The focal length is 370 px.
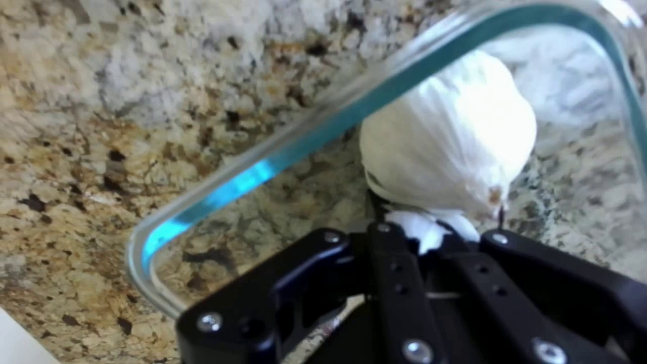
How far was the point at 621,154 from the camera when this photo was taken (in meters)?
0.166

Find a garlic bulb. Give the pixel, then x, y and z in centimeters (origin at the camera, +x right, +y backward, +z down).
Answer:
(450, 132), at (4.2, -12.5, -1.7)

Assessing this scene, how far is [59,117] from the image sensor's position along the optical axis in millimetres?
164

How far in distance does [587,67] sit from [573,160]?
0.043 meters

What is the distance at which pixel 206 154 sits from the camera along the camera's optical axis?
17.2cm

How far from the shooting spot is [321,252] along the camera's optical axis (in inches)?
4.37

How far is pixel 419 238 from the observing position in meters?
0.130

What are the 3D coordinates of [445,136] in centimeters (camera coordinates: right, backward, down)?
(4.1, -12.6, -1.6)

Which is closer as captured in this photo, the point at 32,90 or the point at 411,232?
the point at 411,232

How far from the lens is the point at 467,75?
0.421 feet

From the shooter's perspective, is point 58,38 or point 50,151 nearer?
point 58,38

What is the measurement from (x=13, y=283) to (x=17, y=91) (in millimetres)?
135

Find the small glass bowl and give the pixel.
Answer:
[303,145]

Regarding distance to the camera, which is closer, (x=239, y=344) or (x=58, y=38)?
(x=239, y=344)

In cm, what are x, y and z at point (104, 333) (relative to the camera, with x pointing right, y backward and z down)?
(-15.0, -25.2, 10.2)

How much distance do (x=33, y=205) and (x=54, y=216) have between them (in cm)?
1.1

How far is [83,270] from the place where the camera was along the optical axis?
0.715 feet

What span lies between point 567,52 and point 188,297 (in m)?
0.231

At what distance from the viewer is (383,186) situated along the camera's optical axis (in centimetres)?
14.6
